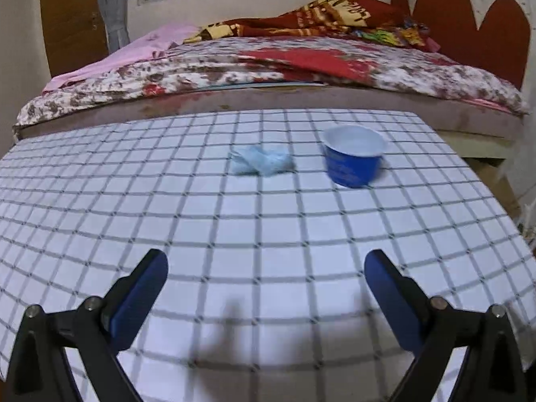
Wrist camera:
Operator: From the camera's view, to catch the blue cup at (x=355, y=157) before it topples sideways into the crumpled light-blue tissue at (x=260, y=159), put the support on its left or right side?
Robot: left
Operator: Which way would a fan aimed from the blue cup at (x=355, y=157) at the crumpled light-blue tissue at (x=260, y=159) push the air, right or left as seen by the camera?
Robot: left
